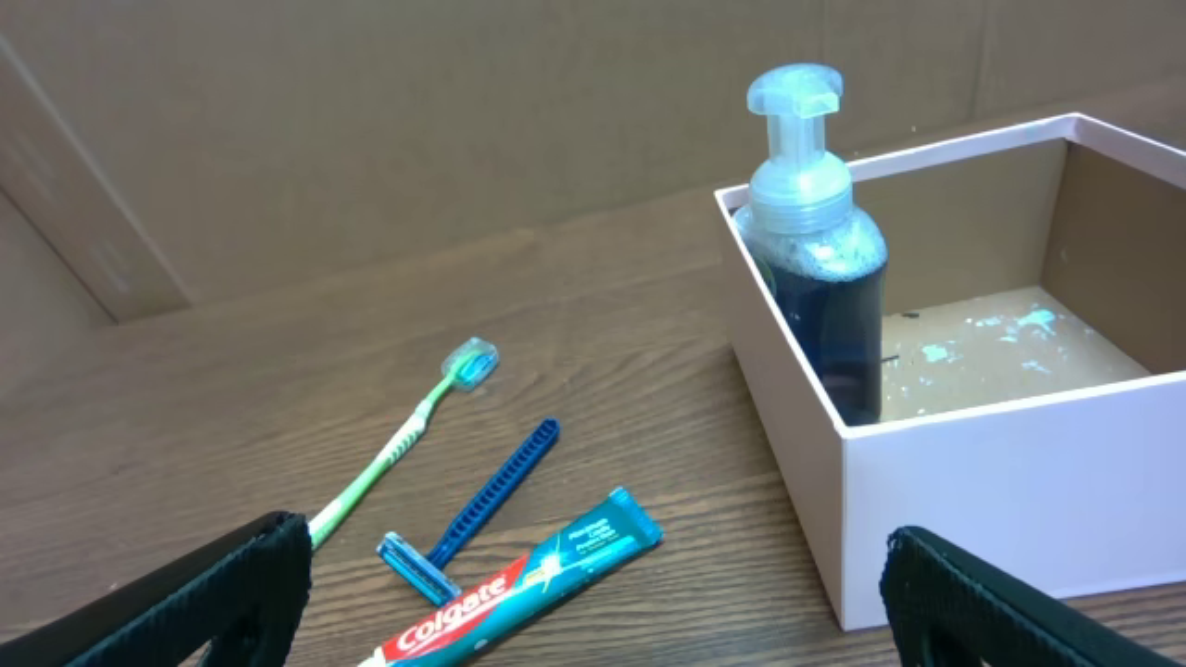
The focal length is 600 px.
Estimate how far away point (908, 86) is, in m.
0.554
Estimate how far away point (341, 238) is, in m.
0.592
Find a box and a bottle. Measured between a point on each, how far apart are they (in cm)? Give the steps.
Box: at (1020, 454), depth ~ 17.5 cm
Bottle: at (812, 239), depth ~ 24.6 cm
Gap in the image plane ~ 8.2 cm
Depth gap = 24.6 - 17.5 = 7.1 cm
Distance = sqrt(gap in the image plane**2 + depth gap**2) = sqrt(8.2**2 + 7.1**2) = 10.8 cm
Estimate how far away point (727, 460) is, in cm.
30.0
